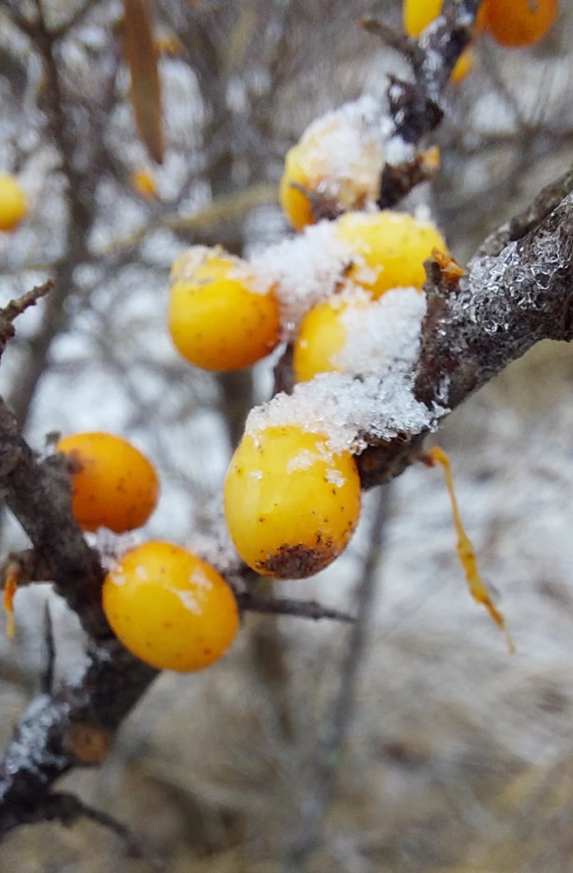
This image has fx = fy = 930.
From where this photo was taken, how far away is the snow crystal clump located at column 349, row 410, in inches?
2.1in.

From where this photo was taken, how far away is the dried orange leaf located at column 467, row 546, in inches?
2.4in.

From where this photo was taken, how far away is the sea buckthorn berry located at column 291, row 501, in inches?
2.0in.

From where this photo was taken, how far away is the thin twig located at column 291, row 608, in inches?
2.4in.

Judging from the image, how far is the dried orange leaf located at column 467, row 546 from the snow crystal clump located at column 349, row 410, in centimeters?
1.5cm.

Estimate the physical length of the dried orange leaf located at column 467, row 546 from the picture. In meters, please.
0.015m.

